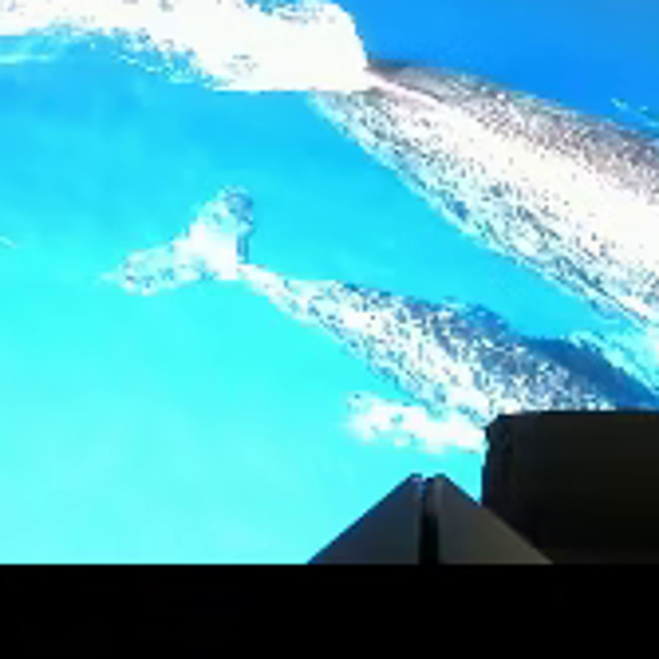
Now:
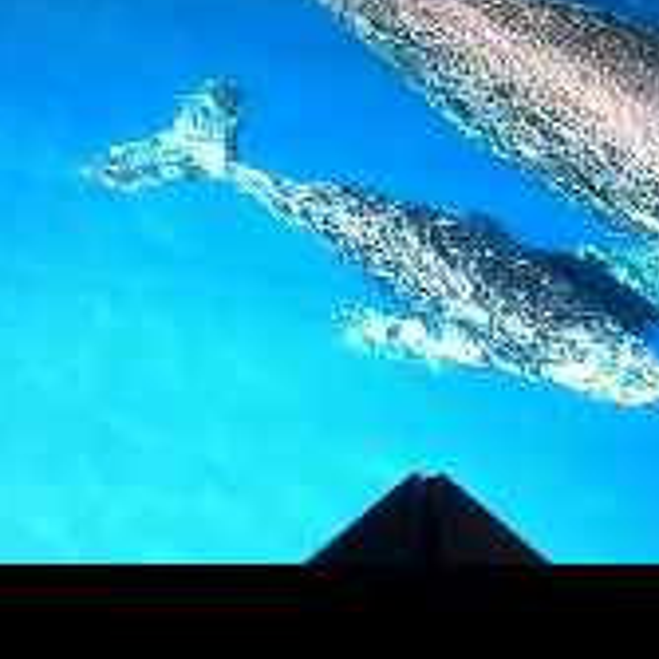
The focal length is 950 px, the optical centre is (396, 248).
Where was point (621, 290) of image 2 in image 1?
[616, 373]
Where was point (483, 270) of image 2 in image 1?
[482, 358]
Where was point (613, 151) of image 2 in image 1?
[604, 243]
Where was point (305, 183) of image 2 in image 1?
[313, 283]
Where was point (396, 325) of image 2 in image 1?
[400, 413]
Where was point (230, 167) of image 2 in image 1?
[242, 270]
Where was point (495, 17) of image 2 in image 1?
[488, 124]
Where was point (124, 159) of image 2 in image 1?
[143, 265]
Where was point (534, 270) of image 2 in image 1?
[531, 357]
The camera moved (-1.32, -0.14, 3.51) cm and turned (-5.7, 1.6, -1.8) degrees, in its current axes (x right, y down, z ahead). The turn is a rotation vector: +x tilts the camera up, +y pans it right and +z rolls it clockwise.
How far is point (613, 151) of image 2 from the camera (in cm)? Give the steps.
In image 1: (604, 243)
Lens distortion: small
Without the rotation = (604, 243) rotated by (5.7, -1.6, 1.8) degrees = (579, 155)
Parallax in x = 579 - 613 = -34 px
Pixels from centre = 579 - 396 = 183 px
Depth = (focal length * move right - pixels from centre * move ahead) / parallax = (950 * (-1.32) - 183 * 3.51) / (-34) = (-1254 - 642.33) / (-34) = -1896.33 / (-34) = 55.8 cm
